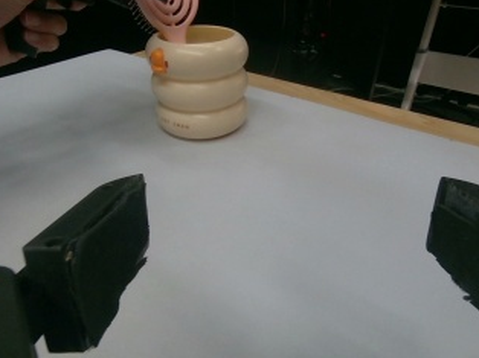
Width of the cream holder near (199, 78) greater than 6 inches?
no

